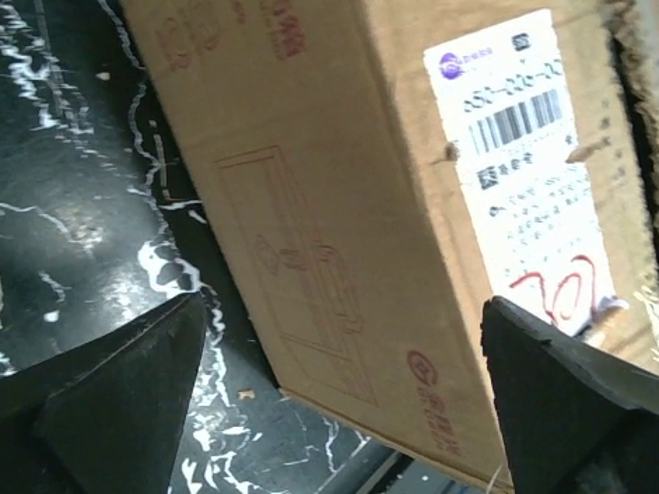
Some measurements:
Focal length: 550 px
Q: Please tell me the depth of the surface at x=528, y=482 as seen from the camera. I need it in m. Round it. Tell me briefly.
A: The depth of the surface at x=528, y=482 is 0.11 meters.
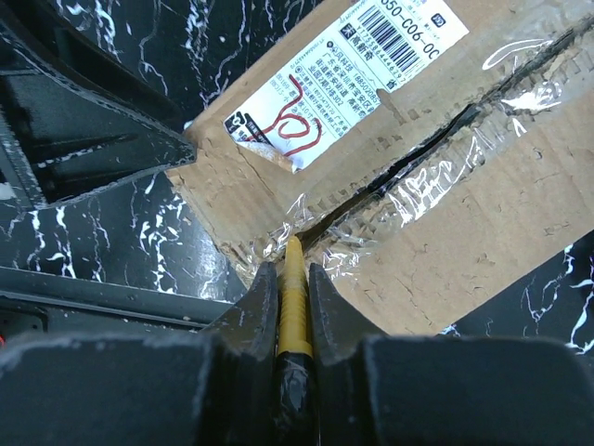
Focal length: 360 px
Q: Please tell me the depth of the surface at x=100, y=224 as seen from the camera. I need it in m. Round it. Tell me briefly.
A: The depth of the surface at x=100, y=224 is 0.43 meters.
